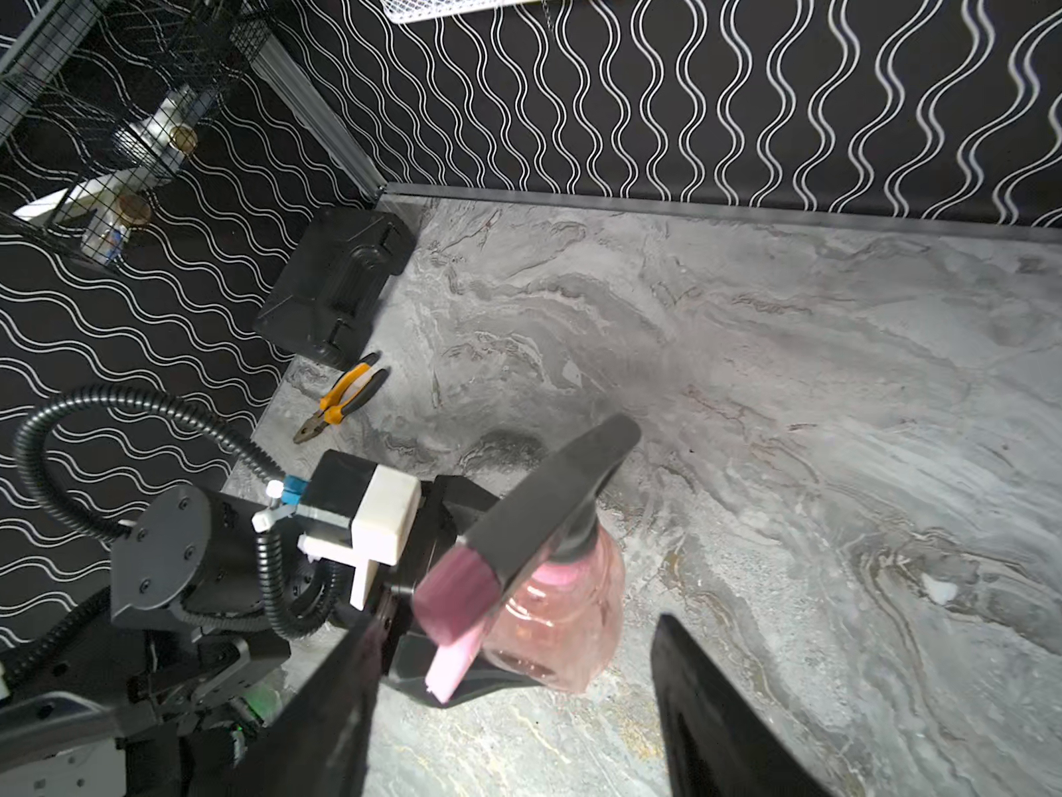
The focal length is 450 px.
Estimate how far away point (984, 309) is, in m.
0.40
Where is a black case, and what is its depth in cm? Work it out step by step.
Pixel: (354, 250)
Edges: (301, 354), (369, 210)
Size in the image = √((369 - 301)² + (354 - 210)²) = 159 px
Actual size ≈ 23.1 cm
Distance from the camera = focal length · actual size / size in the image = 450 · 23.1 / 159 = 65.4 cm
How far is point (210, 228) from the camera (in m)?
0.65
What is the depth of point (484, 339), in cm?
59.9
